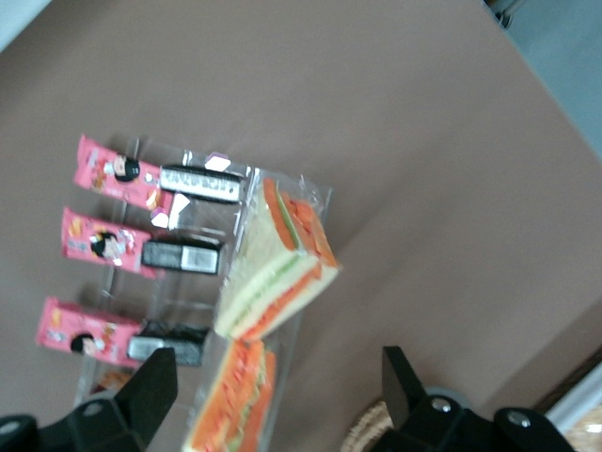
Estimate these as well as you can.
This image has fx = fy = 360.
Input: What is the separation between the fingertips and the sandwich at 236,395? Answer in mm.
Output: 167
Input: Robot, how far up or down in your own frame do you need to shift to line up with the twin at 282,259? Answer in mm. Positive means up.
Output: +21
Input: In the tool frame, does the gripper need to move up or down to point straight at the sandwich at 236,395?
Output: down
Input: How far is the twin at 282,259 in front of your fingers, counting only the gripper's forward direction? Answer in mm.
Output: 87
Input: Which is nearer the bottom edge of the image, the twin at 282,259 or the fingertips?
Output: the fingertips
